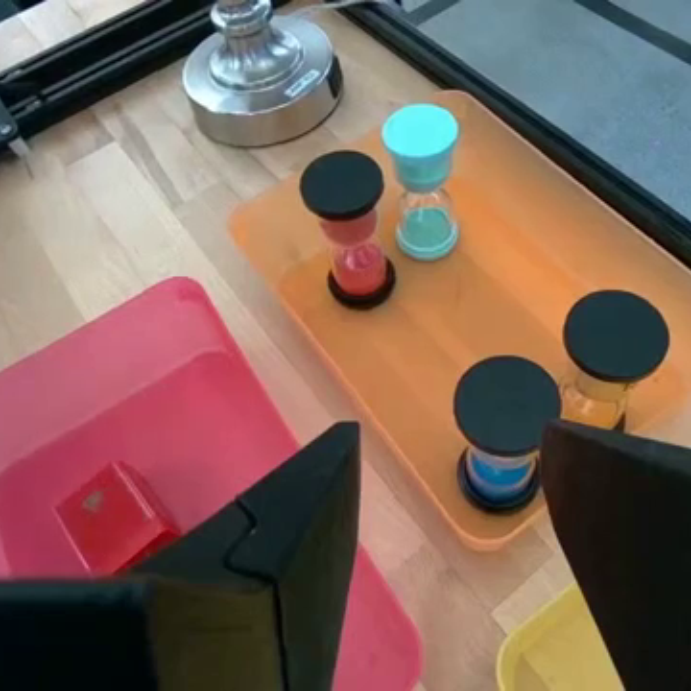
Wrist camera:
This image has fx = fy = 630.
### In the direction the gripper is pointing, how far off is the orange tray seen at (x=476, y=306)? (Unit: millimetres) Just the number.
302

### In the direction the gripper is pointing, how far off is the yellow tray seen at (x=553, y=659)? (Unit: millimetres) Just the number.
138

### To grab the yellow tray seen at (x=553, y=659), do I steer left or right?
right

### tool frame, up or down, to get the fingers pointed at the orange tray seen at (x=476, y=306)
down

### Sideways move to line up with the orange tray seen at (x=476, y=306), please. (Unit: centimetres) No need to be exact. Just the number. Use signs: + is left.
-4

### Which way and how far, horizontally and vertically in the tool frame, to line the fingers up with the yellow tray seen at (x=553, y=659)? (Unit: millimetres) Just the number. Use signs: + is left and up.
-65, -199

